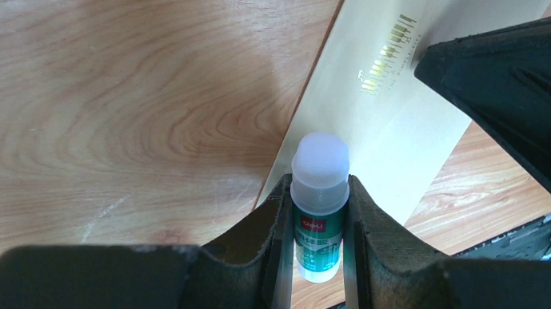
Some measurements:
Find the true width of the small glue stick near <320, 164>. 1.6 centimetres
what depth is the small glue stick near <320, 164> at 9.9 centimetres
